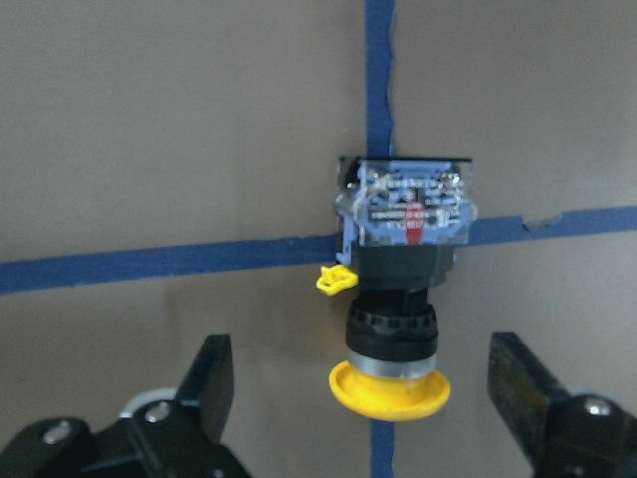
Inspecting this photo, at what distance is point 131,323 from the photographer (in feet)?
0.494

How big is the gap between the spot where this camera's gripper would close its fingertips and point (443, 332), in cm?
3.6

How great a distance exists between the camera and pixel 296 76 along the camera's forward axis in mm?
144

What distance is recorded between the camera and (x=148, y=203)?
14.3 cm

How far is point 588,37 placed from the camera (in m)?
0.160

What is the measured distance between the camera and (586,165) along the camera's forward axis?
171 millimetres

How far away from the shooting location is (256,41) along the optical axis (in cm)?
13.9

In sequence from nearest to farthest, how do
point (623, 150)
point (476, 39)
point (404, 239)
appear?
point (404, 239) → point (476, 39) → point (623, 150)

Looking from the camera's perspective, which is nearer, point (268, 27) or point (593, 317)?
point (268, 27)

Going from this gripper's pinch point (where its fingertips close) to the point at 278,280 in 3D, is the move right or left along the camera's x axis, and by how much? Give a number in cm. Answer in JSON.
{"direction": "left", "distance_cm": 2.8}

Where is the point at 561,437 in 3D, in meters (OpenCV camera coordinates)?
(0.046, 0.039, 0.091)

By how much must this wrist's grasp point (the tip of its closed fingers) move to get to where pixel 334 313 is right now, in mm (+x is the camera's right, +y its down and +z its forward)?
(-9, -12, 5)

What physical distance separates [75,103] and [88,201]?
0.029 metres

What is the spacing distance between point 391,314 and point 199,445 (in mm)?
70

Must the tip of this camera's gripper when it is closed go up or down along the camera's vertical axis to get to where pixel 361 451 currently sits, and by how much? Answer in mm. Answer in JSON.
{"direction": "down", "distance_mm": 44}

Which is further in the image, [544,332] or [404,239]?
[544,332]

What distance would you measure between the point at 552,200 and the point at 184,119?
132 millimetres

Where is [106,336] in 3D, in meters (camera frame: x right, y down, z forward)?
(-0.071, 0.032, 0.150)

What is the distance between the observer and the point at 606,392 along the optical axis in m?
0.197

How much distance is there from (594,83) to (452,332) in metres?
0.103

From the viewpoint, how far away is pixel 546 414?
108 millimetres

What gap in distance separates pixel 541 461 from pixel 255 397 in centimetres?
10.7

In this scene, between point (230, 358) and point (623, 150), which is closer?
point (230, 358)

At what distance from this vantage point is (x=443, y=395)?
0.144 m

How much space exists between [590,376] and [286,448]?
12.8 cm

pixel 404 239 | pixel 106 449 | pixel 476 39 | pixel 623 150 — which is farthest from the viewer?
pixel 623 150

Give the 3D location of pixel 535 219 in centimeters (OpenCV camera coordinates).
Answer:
(7.7, -0.7, 17.2)
